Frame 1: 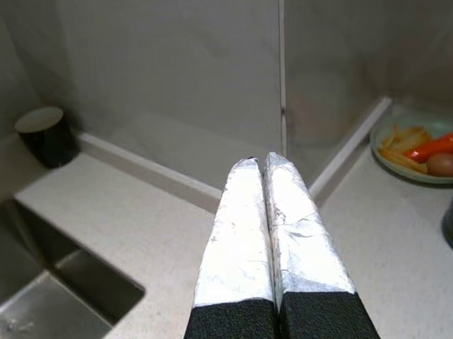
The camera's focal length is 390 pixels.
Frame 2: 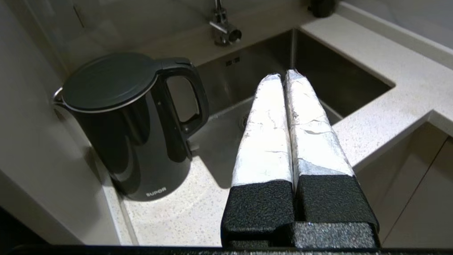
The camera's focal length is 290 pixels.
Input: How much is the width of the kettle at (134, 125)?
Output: around 19.4 cm
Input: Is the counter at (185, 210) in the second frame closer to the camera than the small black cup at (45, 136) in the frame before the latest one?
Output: yes
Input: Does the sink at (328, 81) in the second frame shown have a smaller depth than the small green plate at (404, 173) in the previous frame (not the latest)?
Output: no
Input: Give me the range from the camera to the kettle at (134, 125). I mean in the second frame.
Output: around 40.8 cm
